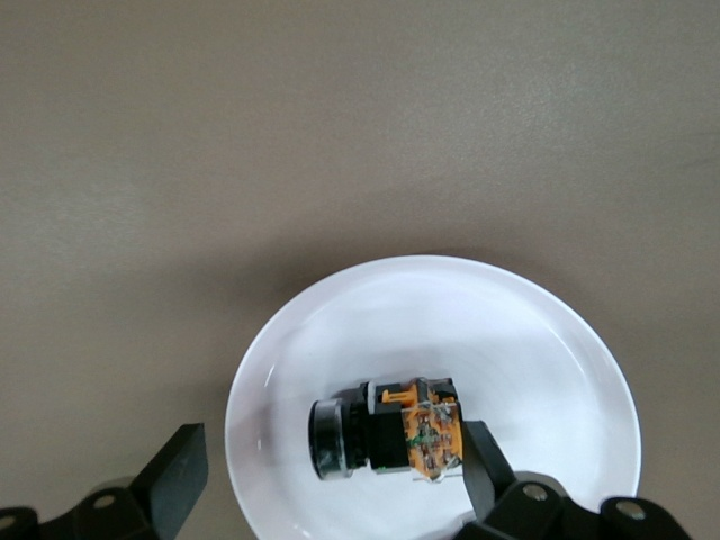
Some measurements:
The lateral correction needed for the switch at <381, 434> is to the right.
Depth-wise, along the approach, the switch at <381, 434> lies in front of the fingers by 21 millimeters.
